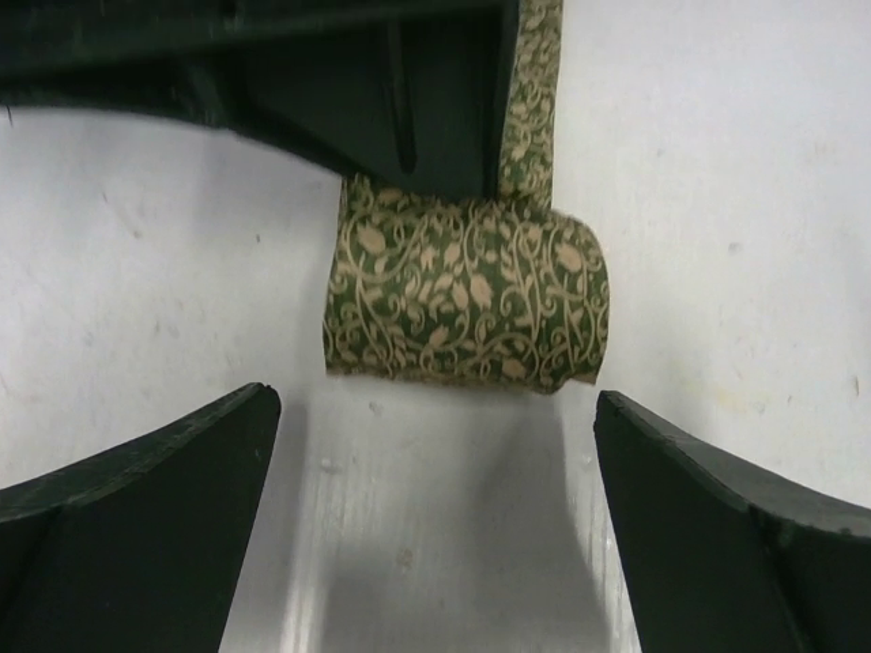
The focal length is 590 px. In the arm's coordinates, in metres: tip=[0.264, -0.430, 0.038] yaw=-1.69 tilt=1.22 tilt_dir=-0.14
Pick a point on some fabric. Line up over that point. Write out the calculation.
Fabric: at (470, 279)
Going straight down, the gripper lands at: (430, 419)
Offset right in the picture ≈ 0.007 m
Offset up in the picture ≈ 0.023 m
Picture right, in the arm's axes = (cos(yaw), sin(yaw)) = (cos(-1.69), sin(-1.69)) = (-0.119, -0.993)
Picture up, in the arm's axes = (-sin(yaw), cos(yaw)) = (0.993, -0.119)
Move = offset right * picture right + offset up * picture up = 0.007 * (-0.119, -0.993) + 0.023 * (0.993, -0.119) = (0.022, -0.010) m
Target = tip + move = (0.264, -0.430) + (0.022, -0.010) = (0.286, -0.440) m
Distance to move = sqrt(0.022^2 + (-0.010)^2) = 0.024 m
Already lined up (within 0.02 m)? 0.024 >= 0.02, so no
